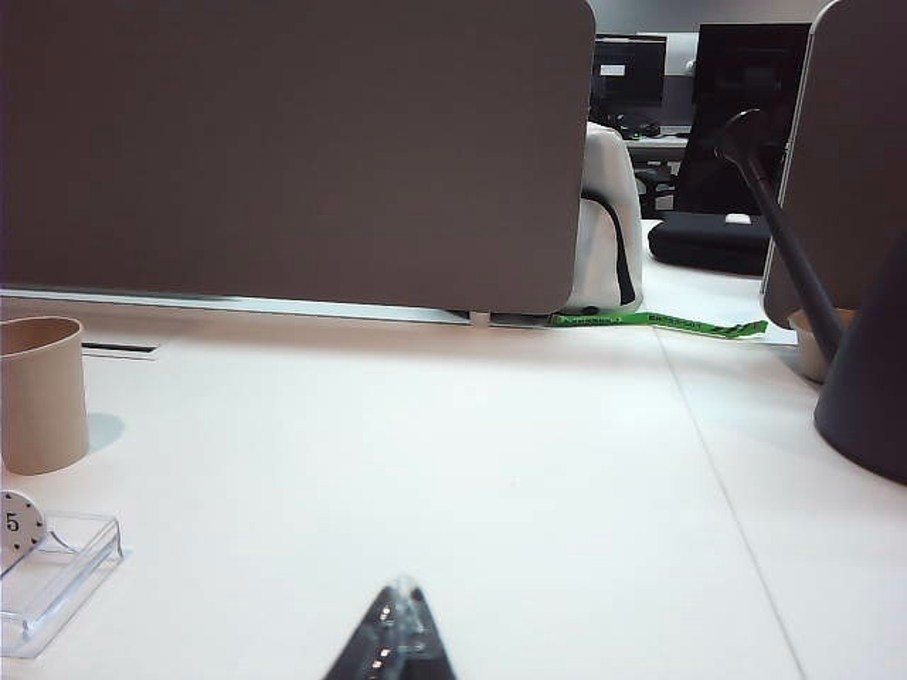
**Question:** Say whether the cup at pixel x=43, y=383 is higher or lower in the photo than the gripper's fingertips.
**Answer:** The cup at pixel x=43, y=383 is higher in the photo.

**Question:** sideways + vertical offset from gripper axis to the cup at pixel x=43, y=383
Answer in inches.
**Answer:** Move 10.8 in to the left and 6.6 in down.

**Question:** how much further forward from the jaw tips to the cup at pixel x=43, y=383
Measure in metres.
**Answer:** The cup at pixel x=43, y=383 is 0.281 m ahead.

